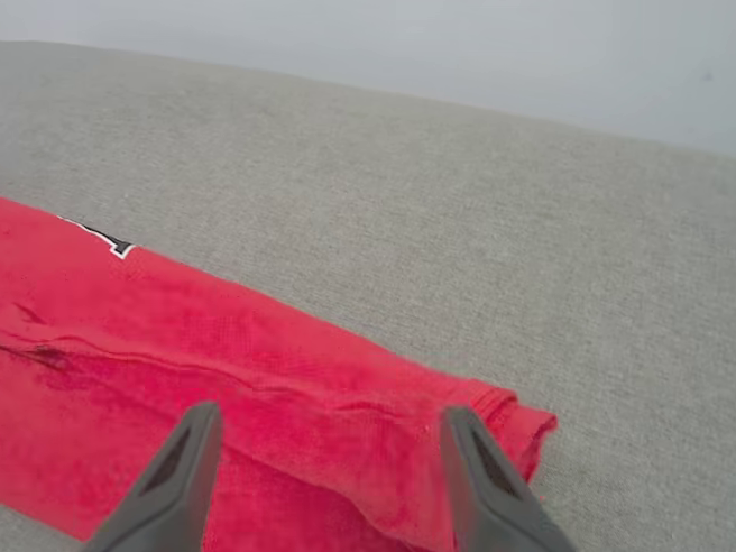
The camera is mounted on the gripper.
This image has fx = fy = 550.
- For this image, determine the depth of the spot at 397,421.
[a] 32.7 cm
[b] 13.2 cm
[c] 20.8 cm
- c
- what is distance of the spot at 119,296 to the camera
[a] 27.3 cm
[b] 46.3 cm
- a
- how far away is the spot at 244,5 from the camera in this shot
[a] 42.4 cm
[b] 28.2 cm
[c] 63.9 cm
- c
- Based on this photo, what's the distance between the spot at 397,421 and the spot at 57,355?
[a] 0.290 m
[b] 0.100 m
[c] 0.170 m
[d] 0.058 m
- c
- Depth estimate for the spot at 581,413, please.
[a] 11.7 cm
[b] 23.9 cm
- b
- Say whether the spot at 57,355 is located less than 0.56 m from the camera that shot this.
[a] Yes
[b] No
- a
